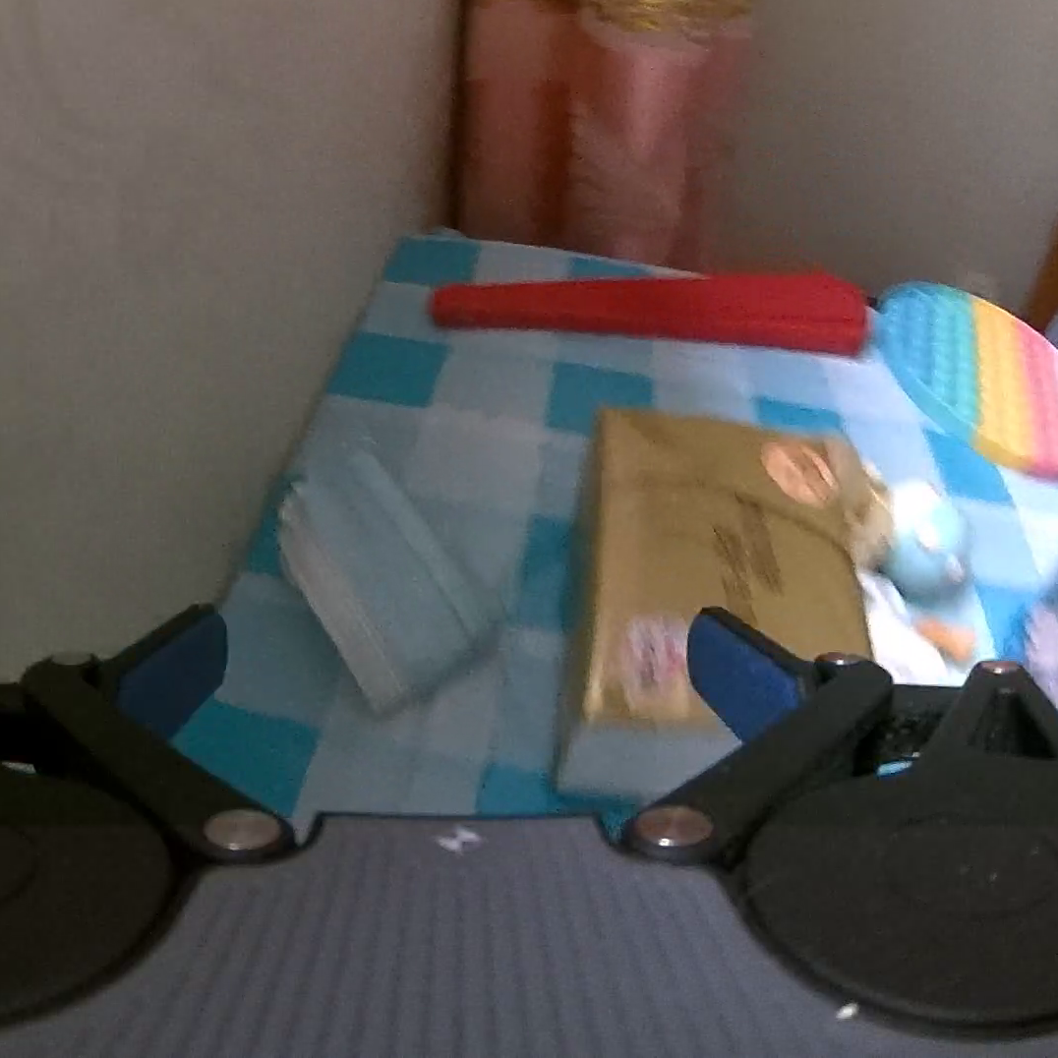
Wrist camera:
Seen by the camera, which item is not farther right, the gold tissue pack or the folded blue face mask?
[A] the gold tissue pack
[B] the folded blue face mask
[B] the folded blue face mask
Suppose the folded blue face mask got nudged directly toward the gold tissue pack. Would it move to the left or right in the image?
[A] right
[B] left
[A] right
Someone says the folded blue face mask is nearer to the camera than the red folded fan. Are they right?
[A] no
[B] yes
[B] yes
Would the red folded fan need a longer hook than the gold tissue pack to pull it in to the camera?
[A] no
[B] yes
[B] yes
If the picture were flipped upside down, would the gold tissue pack be above the red folded fan?
[A] yes
[B] no
[A] yes
